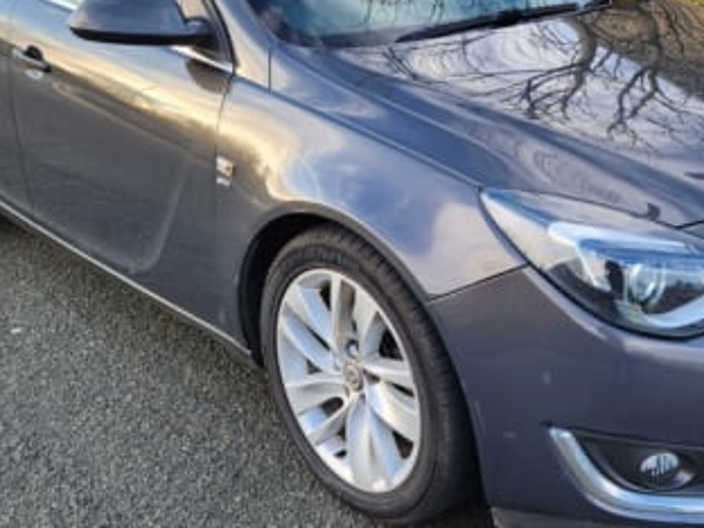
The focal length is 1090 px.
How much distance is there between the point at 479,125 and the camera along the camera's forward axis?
240cm

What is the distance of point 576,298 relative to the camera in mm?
2114

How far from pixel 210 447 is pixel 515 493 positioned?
3.54 ft

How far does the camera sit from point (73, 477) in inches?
119

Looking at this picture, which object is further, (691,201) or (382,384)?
(382,384)

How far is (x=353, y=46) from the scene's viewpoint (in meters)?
2.82

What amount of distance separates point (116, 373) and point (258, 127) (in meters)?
1.18

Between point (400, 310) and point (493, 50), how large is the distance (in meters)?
0.84

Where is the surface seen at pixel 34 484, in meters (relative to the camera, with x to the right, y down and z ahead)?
(-0.81, 0.56, 3.01)

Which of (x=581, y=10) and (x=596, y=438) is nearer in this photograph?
(x=596, y=438)

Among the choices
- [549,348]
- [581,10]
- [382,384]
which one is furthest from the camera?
[581,10]

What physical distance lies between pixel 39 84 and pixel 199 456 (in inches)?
52.7

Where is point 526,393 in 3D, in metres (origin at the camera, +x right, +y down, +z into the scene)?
(0.35, 0.26, 2.19)

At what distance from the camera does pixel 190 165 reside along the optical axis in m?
2.95

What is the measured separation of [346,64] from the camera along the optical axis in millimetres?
2714

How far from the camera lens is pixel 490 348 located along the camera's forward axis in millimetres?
2218

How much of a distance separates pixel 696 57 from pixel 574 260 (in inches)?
41.6

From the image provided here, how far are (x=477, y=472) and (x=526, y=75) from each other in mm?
967

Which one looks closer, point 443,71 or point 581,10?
point 443,71

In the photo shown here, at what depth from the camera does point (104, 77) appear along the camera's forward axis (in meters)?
3.26

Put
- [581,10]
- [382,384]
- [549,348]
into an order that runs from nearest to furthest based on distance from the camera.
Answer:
[549,348] < [382,384] < [581,10]

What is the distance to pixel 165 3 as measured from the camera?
9.57 ft

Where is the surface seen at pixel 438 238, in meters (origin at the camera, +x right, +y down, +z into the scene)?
(0.18, -0.05, 2.29)
